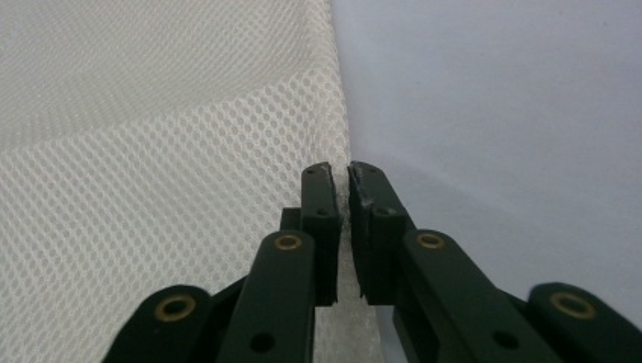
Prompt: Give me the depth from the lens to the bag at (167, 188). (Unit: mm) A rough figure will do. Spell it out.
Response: one hundred twenty-one millimetres

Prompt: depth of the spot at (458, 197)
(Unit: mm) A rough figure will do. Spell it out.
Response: one hundred fourteen millimetres

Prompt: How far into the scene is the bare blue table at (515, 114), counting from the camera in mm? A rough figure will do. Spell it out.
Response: one hundred twenty-two millimetres

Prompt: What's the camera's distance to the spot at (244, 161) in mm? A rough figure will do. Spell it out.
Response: one hundred nineteen millimetres

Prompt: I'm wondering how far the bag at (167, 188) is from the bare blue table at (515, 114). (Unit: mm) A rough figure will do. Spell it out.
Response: one hundred thirty-two millimetres

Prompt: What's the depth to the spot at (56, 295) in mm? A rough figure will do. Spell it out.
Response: one hundred eleven millimetres

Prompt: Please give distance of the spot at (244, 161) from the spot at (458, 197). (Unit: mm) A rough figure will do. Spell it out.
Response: seventy-six millimetres

